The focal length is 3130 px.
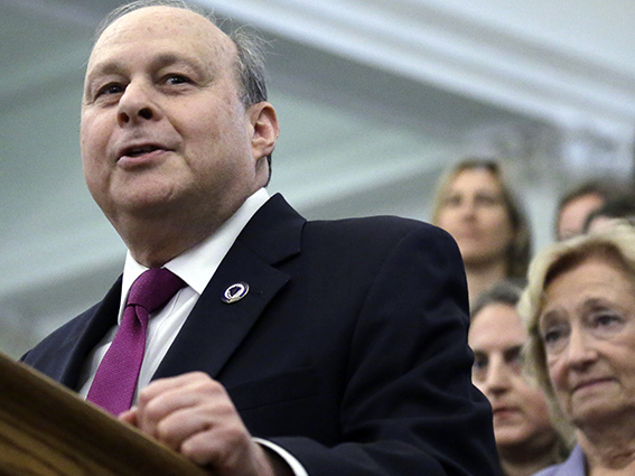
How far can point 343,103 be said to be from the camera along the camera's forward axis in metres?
15.9

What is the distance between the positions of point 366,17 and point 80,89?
22.2 ft

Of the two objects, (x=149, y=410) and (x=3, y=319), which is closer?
(x=149, y=410)

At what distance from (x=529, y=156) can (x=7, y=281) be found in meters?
8.15

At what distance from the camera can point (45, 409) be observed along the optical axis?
2.84 metres

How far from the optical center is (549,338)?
664 cm

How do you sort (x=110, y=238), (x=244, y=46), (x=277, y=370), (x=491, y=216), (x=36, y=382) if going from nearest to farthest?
(x=36, y=382) < (x=277, y=370) < (x=244, y=46) < (x=491, y=216) < (x=110, y=238)

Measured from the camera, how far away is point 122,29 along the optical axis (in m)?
4.48

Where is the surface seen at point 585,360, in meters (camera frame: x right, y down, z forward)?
(0.54, 0.25, 6.32)

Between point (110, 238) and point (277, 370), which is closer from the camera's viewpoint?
point (277, 370)

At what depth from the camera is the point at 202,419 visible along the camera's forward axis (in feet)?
10.1

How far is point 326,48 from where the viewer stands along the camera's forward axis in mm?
14681

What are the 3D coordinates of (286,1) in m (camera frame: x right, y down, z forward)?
(-0.14, -1.07, 14.17)

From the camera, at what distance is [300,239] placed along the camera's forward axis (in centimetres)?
417

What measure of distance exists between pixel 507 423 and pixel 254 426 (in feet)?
12.7

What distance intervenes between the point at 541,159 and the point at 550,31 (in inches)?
26.0

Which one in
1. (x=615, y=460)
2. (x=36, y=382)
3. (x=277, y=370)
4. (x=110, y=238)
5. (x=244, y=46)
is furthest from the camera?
(x=110, y=238)

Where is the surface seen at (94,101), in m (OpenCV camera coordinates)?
(-0.32, -0.20, 4.47)

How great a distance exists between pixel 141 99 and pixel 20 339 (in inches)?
765

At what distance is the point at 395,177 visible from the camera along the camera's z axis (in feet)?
67.7

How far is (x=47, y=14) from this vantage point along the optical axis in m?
13.6

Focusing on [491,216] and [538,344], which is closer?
[538,344]

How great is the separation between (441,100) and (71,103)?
5.64 m
